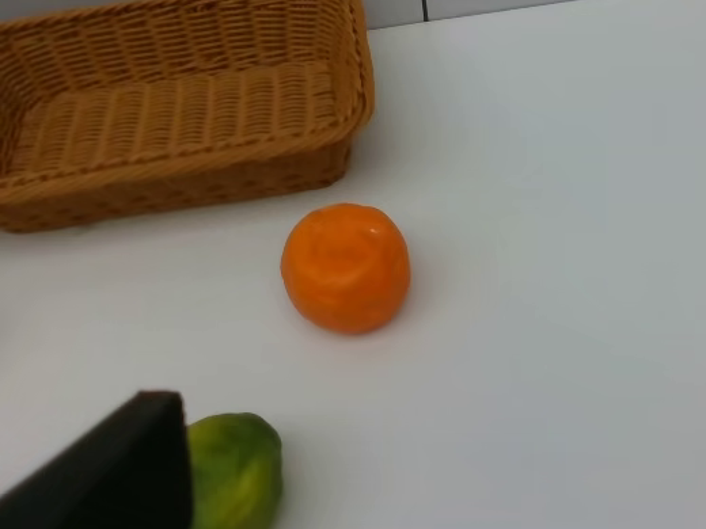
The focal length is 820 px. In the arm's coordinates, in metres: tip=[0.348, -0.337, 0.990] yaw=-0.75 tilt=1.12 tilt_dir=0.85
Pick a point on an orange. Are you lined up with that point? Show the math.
Orange: at (345, 267)
Spot straight below the gripper: below the picture
Gap right in the picture: about -0.068 m
Gap up in the picture: about 0.218 m
Picture right, in the arm's axes = (cos(yaw), sin(yaw)) = (cos(-0.75), sin(-0.75)) = (0.732, -0.682)
Picture up, in the arm's axes = (-sin(yaw), cos(yaw)) = (0.682, 0.732)
Move = gap right * picture right + gap up * picture up = -0.068 * (0.732, -0.682) + 0.218 * (0.682, 0.732) = (0.099, 0.206) m
Target = tip + move = (0.348, -0.337) + (0.099, 0.206) = (0.447, -0.131) m
Length of the move = sqrt(0.099^2 + 0.206^2) = 0.229 m
Lined up (within 0.02 m)? 0.229 >= 0.02, so no
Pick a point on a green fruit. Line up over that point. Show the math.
Green fruit: at (234, 472)
Spot straight below the gripper: below the picture
Gap right in the picture: about -0.107 m
Gap up in the picture: about 0.102 m
Picture right, in the arm's axes = (cos(yaw), sin(yaw)) = (cos(-0.75), sin(-0.75)) = (0.732, -0.682)
Picture up, in the arm's axes = (-sin(yaw), cos(yaw)) = (0.682, 0.732)
Move = gap right * picture right + gap up * picture up = -0.107 * (0.732, -0.682) + 0.102 * (0.682, 0.732) = (-0.009, 0.148) m
Target = tip + move = (0.348, -0.337) + (-0.009, 0.148) = (0.339, -0.189) m
Length of the move = sqrt((-0.009)^2 + 0.148^2) = 0.148 m
Lined up before the move (within 0.02 m)? 0.148 >= 0.02, so no
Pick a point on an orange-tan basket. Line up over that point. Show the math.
Orange-tan basket: at (177, 178)
Spot straight below the gripper: below the picture
Gap right in the picture: about -0.180 m
Gap up in the picture: about 0.303 m
Picture right, in the arm's axes = (cos(yaw), sin(yaw)) = (cos(-0.75), sin(-0.75)) = (0.732, -0.682)
Picture up, in the arm's axes = (-sin(yaw), cos(yaw)) = (0.682, 0.732)
Move = gap right * picture right + gap up * picture up = -0.180 * (0.732, -0.682) + 0.303 * (0.682, 0.732) = (0.075, 0.345) m
Target = tip + move = (0.348, -0.337) + (0.075, 0.345) = (0.423, 0.008) m
Length of the move = sqrt(0.075^2 + 0.345^2) = 0.353 m
Lined up before the move (within 0.02 m)? 0.353 >= 0.02, so no
